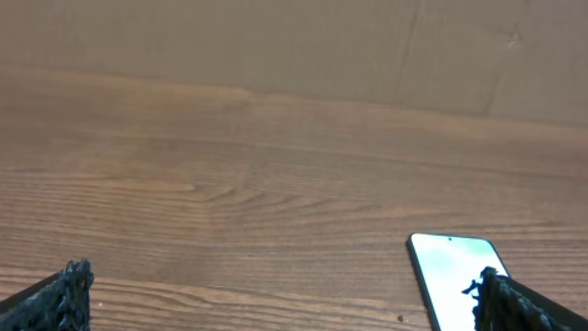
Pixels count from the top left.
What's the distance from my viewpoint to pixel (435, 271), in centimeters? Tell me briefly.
From the lens, pixel (435, 271) is about 33.7 cm away.
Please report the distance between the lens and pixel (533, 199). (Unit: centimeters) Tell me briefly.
Along the camera's viewing axis, pixel (533, 199) is 44.7 cm out.
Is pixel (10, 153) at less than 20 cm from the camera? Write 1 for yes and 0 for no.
0
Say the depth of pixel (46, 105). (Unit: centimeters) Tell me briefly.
In camera coordinates, pixel (46, 105) has a depth of 50.5 cm.
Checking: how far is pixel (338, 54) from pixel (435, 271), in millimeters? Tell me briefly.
The actual distance between pixel (338, 54) and pixel (435, 271) is close to 361 mm.
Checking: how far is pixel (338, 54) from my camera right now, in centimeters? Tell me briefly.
The z-distance from the camera to pixel (338, 54) is 59.4 cm.
